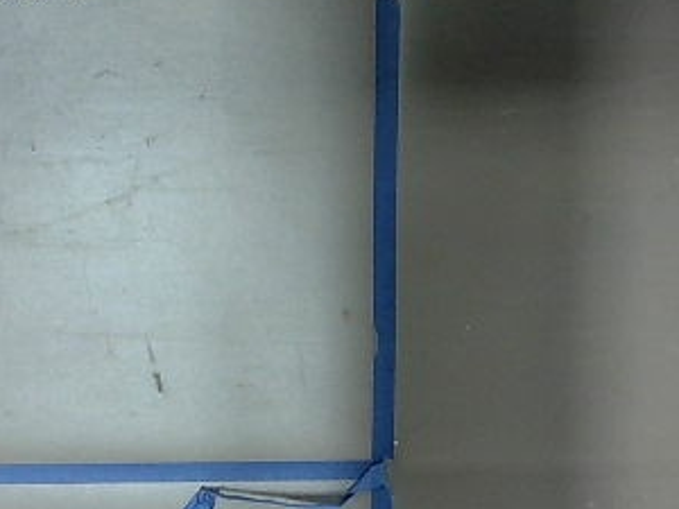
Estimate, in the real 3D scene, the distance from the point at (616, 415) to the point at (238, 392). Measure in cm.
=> About 17.3cm
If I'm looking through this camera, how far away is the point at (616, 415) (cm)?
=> About 48.6cm
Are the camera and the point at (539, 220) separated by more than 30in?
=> No
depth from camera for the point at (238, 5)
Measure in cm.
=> About 42.9cm
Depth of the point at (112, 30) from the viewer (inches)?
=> About 17.0in
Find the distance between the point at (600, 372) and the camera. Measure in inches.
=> About 18.9in
